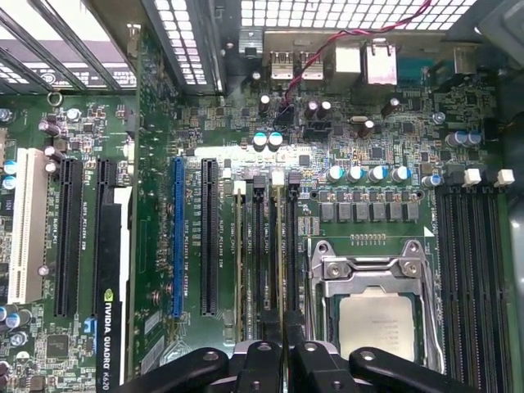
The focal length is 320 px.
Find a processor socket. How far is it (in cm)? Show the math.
Position in the image: (373, 315)
Edge pixels: (306, 307), (435, 306)
Size in pixels = sqrt((435 - 306)^2 + (307 - 306)^2) = 129 px
Real size ≈ 7.9 cm
Depth = focal length * real size / size in pixels = 320 * 7.9 / 129 = 19.6 cm
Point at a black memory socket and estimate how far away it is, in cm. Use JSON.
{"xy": [259, 261], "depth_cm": 19.1}
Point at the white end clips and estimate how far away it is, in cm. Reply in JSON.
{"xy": [277, 176], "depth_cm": 18.0}
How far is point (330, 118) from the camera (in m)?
0.204
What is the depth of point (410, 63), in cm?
19.7
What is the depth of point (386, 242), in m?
0.197
